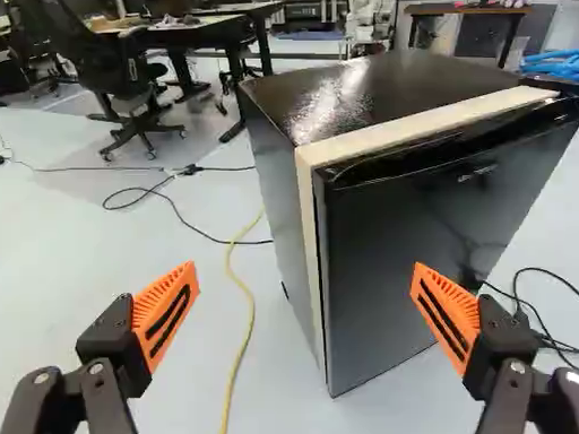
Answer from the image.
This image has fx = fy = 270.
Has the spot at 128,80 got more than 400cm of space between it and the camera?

no

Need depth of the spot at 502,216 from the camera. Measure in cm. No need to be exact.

49cm

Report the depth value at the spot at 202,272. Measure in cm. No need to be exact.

124cm

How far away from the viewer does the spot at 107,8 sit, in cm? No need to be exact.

229cm

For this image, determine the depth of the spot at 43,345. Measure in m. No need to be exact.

1.06m

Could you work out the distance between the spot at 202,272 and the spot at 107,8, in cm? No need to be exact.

255cm

